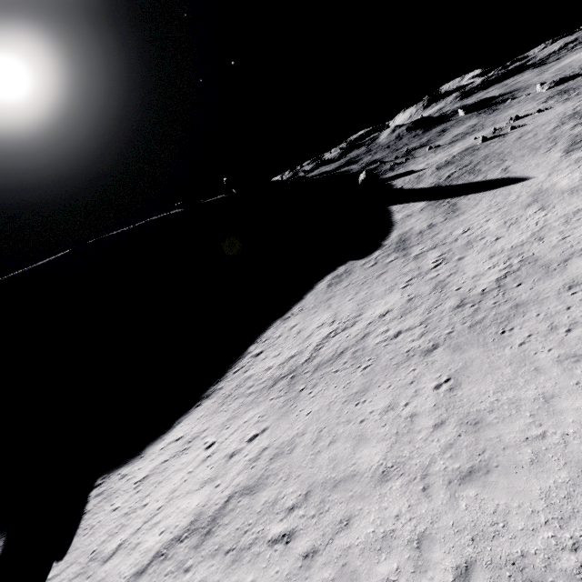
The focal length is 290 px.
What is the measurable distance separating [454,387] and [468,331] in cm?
374

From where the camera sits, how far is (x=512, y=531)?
6.70m

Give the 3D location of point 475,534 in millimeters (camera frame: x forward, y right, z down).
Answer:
(7012, 4437, 5861)

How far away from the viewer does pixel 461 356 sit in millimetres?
12523

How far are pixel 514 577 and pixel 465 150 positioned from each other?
2437 inches

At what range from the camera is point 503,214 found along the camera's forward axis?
2550 cm

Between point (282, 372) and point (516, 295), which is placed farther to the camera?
point (282, 372)

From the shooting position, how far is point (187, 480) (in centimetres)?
1526

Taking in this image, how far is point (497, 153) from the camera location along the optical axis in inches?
1610

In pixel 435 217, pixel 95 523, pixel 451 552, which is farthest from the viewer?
pixel 435 217

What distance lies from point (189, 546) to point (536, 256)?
2241 cm

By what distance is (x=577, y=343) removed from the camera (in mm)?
10297

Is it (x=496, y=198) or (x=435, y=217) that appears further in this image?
(x=435, y=217)

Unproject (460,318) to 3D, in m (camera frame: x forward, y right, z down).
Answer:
(14.95, 8.71, 1.42)

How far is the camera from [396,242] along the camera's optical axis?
3278cm

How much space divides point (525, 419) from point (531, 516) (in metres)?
2.88

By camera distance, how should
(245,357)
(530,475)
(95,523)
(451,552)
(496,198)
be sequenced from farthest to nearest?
(496,198) > (245,357) > (95,523) > (530,475) > (451,552)

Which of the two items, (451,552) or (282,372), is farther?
(282,372)

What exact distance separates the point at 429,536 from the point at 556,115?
5970 centimetres

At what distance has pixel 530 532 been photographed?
6.54 metres

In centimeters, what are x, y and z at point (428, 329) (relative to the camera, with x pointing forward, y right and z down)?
(1548, 733, 206)

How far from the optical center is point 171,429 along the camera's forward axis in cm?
2134

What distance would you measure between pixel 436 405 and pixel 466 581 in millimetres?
5275
